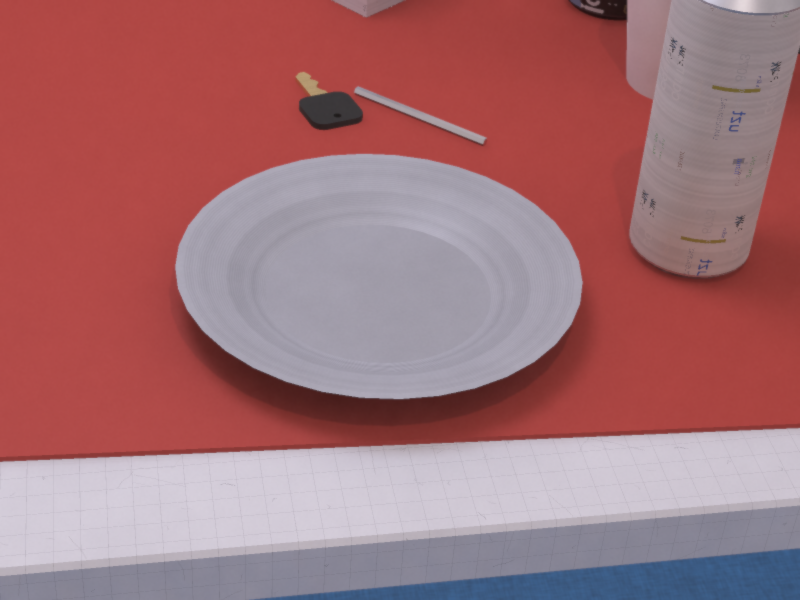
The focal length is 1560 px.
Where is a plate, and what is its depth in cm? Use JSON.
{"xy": [378, 276], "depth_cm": 65.5}
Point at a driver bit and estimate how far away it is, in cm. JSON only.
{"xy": [421, 116], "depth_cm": 76.1}
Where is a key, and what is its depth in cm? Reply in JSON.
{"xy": [327, 106], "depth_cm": 76.3}
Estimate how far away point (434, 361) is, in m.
0.609
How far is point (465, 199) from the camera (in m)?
0.688
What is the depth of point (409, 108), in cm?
76.5
